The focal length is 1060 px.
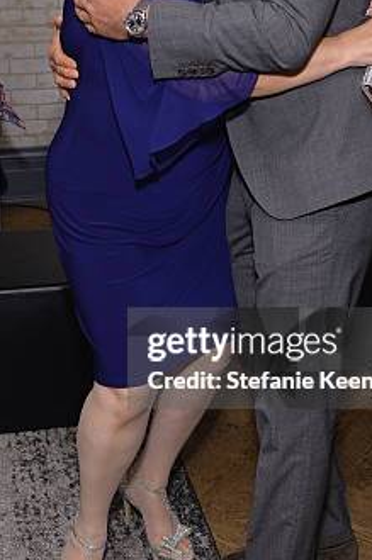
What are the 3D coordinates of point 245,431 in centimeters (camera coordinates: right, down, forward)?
(17, 44, 312)

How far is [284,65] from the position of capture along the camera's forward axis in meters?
1.74

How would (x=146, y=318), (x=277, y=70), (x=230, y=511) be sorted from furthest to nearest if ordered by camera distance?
1. (x=230, y=511)
2. (x=146, y=318)
3. (x=277, y=70)

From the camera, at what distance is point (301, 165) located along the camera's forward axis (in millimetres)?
1888

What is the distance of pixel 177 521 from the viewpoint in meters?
2.60

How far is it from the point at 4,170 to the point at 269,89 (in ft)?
12.6

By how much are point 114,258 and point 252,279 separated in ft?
1.13

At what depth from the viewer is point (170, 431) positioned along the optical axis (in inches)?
95.4

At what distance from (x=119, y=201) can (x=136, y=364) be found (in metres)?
0.34

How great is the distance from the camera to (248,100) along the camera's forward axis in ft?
6.35

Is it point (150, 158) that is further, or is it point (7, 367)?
point (7, 367)

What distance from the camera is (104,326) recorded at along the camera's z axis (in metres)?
2.15

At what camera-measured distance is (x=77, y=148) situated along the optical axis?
6.67 feet

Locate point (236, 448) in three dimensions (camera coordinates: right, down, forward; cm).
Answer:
(14, 47, 302)

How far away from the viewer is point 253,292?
2.30 meters

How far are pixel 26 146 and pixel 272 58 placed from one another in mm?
4002

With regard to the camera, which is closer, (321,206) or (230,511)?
(321,206)

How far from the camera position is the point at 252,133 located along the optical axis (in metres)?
1.96

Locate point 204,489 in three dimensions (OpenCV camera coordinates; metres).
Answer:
(0.05, 0.54, 2.83)

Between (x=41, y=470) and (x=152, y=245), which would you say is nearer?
(x=152, y=245)

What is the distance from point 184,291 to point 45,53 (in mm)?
3589

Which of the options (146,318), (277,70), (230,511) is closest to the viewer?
(277,70)

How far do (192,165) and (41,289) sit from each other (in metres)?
0.99
